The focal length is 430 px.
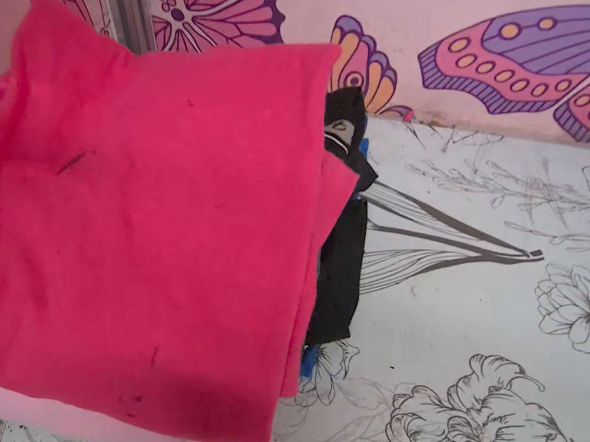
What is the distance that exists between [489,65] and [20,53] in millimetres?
375

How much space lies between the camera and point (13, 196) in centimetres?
21.2

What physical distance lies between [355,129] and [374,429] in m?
0.193

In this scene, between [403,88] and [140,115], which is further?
[403,88]

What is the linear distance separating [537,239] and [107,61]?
32.6 cm

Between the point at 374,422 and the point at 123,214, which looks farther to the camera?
the point at 374,422

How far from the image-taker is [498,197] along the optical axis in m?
0.384

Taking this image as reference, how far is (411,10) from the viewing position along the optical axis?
407 millimetres

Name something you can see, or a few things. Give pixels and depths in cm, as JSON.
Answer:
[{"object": "folded crimson cloth t-shirt", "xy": [119, 226], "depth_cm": 21.1}, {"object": "dark cloth t-shirt", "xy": [339, 270], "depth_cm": 28.7}]

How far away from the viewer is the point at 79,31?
0.252m

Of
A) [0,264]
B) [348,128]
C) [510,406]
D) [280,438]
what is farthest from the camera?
[348,128]

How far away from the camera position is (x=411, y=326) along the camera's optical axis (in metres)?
0.296

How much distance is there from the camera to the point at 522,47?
0.408m

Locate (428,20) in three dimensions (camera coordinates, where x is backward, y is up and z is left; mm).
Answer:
(-410, 158, -107)

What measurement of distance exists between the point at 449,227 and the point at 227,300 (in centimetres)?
21.9

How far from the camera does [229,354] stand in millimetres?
187

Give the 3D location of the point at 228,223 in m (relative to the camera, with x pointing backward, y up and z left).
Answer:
(-0.213, -0.001, 0.035)

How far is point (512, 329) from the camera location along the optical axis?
300mm
